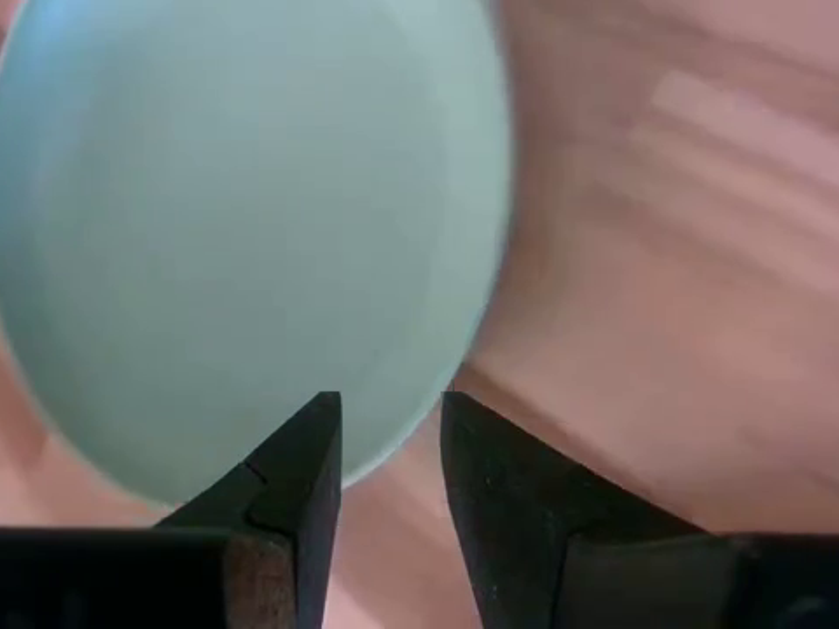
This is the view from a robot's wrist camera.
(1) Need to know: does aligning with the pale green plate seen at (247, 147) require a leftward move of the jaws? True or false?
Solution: true
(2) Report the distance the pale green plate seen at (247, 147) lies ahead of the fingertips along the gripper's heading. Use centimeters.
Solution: 10.2
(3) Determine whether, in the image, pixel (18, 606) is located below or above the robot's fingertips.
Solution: below
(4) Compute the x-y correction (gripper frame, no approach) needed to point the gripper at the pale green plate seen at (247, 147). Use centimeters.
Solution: left 4.4 and up 4.5
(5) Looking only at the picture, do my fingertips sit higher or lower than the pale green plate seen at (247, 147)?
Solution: lower
